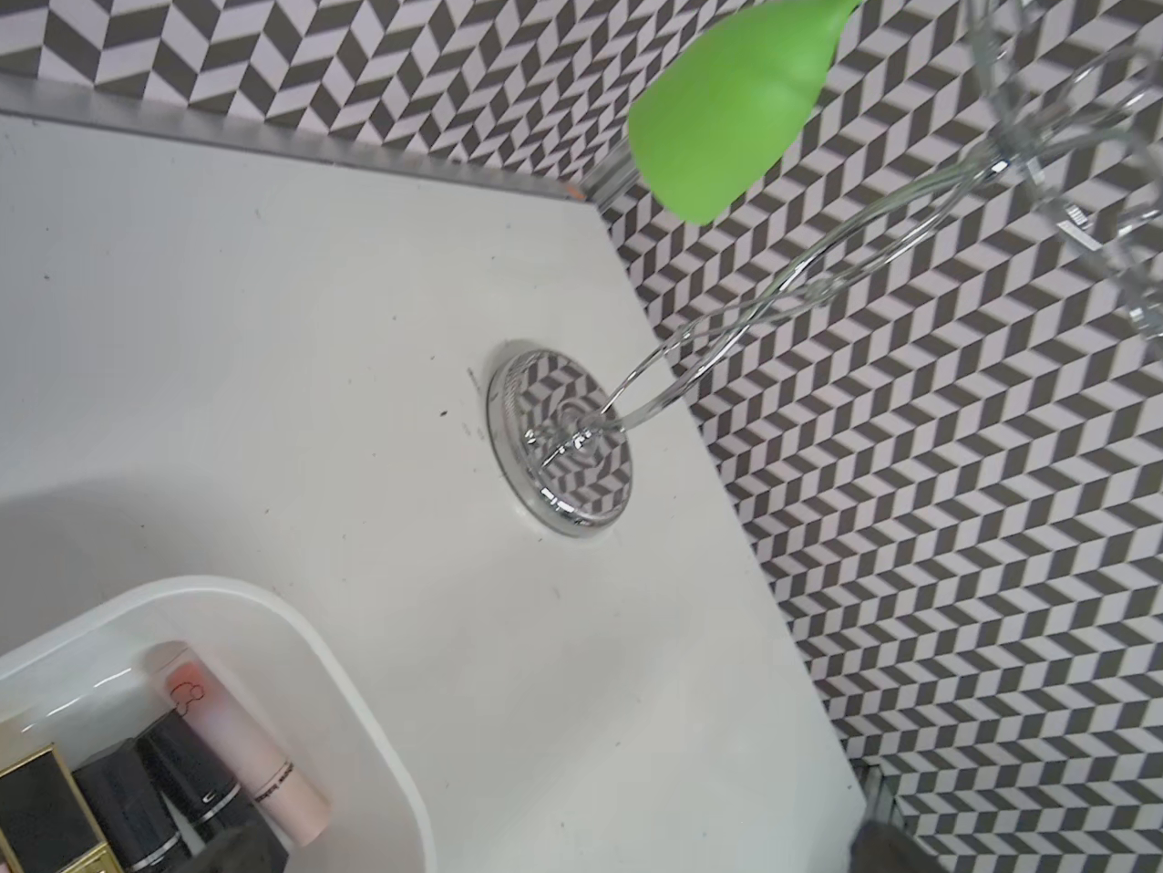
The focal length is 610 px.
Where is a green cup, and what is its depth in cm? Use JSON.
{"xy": [728, 126], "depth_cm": 33.7}
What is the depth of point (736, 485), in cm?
75.7
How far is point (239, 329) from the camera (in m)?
0.346
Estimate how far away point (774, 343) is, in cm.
68.4
